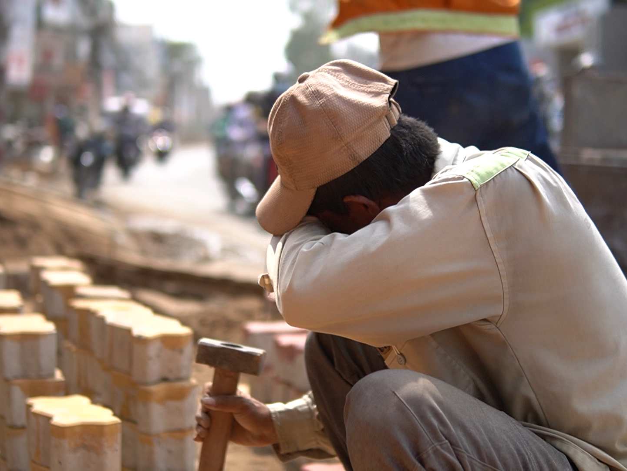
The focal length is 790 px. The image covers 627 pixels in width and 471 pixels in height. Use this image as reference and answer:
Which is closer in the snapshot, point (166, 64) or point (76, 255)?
point (76, 255)

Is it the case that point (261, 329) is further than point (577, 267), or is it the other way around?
point (261, 329)

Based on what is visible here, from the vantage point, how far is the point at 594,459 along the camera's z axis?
1.47m

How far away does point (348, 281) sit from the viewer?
57.2 inches

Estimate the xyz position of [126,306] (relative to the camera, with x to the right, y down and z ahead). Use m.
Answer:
(-0.62, 0.24, 2.65)

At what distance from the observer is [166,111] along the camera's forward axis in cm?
4125

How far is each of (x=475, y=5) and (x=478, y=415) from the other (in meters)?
1.90

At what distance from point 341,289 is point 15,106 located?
36232 mm

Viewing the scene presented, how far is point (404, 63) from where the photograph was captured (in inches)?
118

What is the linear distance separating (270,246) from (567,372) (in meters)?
0.67

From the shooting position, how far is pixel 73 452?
184 cm

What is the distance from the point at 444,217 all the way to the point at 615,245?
206 centimetres

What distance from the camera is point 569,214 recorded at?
1.48 metres

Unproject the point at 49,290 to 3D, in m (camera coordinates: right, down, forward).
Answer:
(-1.04, 0.22, 3.12)

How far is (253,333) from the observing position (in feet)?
10.0

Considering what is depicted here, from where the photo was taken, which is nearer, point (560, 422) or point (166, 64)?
point (560, 422)

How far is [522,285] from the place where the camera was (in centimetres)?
147

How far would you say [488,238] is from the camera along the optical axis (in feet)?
4.73

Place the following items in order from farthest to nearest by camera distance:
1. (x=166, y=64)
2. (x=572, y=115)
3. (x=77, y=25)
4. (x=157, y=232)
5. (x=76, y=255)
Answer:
(x=166, y=64), (x=77, y=25), (x=157, y=232), (x=76, y=255), (x=572, y=115)

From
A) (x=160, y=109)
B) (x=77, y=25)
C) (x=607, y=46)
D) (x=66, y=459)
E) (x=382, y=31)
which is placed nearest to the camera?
(x=66, y=459)

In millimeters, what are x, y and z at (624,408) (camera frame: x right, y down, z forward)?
(587, 327, 1486)

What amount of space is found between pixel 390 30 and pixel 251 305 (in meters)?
2.41

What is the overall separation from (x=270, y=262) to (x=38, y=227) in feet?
18.0
